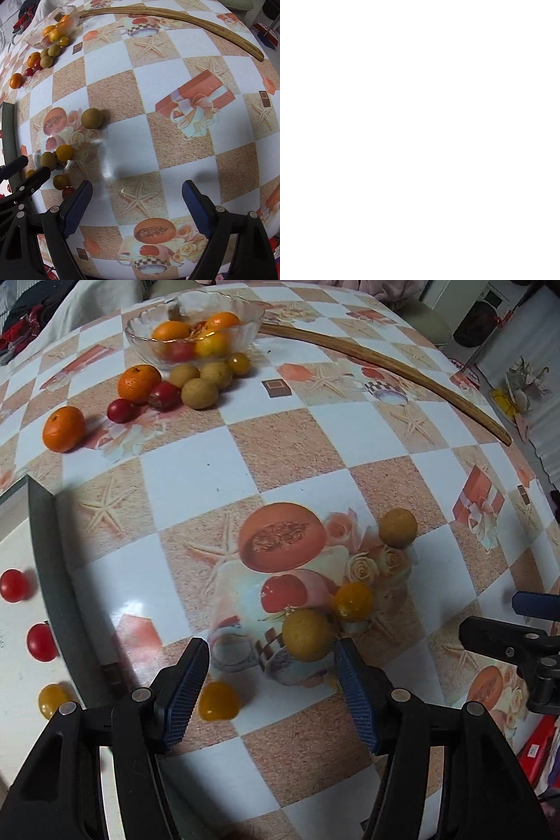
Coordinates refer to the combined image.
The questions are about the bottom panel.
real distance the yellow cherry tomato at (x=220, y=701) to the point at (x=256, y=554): 8.2 cm
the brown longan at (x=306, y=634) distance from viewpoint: 12.2 cm
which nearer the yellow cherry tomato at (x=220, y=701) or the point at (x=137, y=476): the yellow cherry tomato at (x=220, y=701)
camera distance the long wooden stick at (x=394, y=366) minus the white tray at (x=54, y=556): 9.8 cm
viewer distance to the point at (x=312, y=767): 12.2 cm
